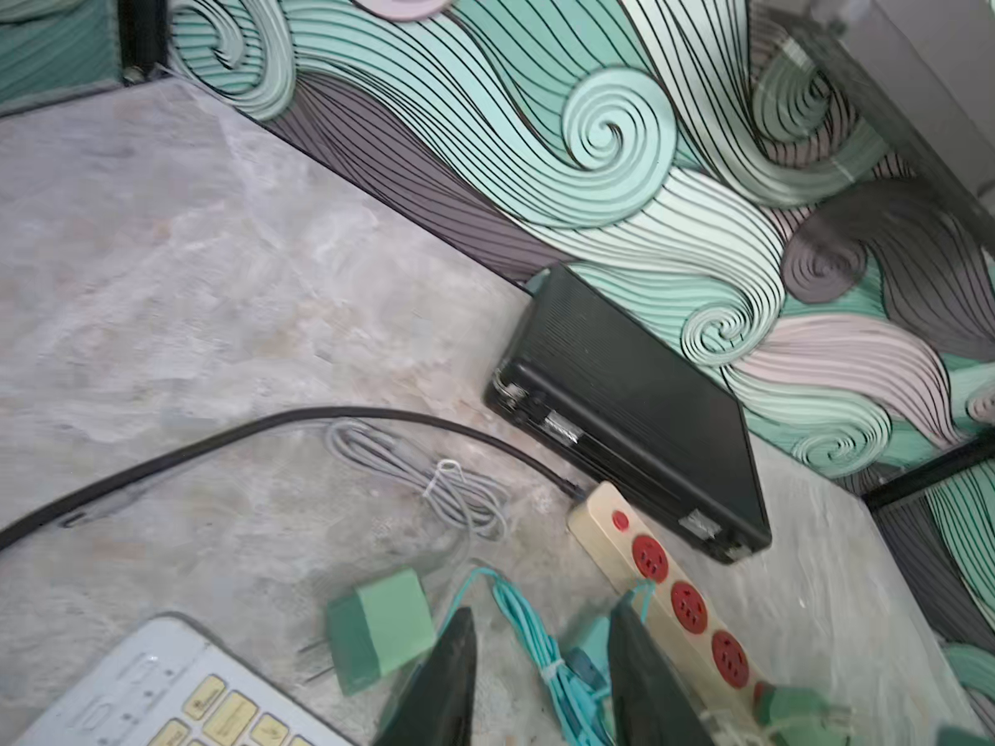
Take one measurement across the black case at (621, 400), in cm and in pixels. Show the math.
Actual size ≈ 29.3 cm
Endpoints: (516, 329), (760, 494)
Size in pixels = √((760 - 516)² + (494 - 329)²) = 295 px
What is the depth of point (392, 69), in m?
0.434
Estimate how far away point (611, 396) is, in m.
0.382
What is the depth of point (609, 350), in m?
0.429
